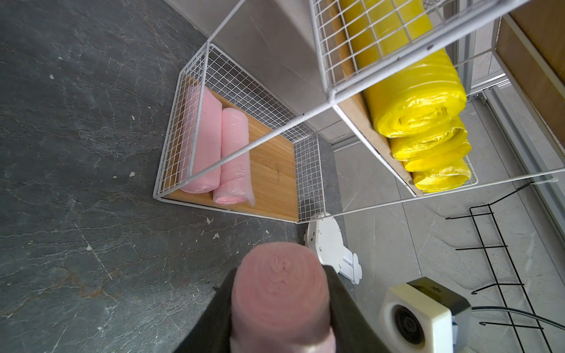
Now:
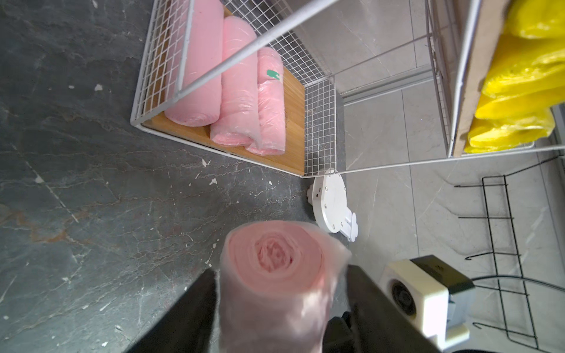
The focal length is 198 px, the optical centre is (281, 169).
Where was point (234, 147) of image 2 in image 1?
[233, 204]
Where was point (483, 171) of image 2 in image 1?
[469, 201]
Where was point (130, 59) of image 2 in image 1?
[154, 150]
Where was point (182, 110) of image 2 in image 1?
[192, 184]
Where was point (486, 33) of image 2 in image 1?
[371, 137]
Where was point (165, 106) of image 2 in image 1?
[179, 186]
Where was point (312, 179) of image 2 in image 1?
[306, 224]
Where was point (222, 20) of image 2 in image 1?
[221, 111]
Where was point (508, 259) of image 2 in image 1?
[513, 290]
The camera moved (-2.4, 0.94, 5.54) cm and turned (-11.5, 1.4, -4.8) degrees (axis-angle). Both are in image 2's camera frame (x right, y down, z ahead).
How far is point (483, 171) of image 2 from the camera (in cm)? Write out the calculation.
In image 1: (469, 201)
Lens distortion: small
Without the rotation = (469, 201) rotated by (11.5, -1.4, 4.8) degrees = (455, 176)
Disparity in x = 455 - 483 = -28 px
Pixels from centre = 455 - 281 = 174 px
Depth = (focal length * move right - pixels from centre * move ahead) / disparity = (198 * (-2.4) - 174 * 5.54) / (-28) = (-475.2 - 963.96) / (-28) = -1439.16 / (-28) = 51.4 cm
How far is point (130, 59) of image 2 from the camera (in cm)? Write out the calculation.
In image 1: (154, 150)
Lens distortion: small, but non-square pixels can throw off triangulation
Depth: about 18.6 cm
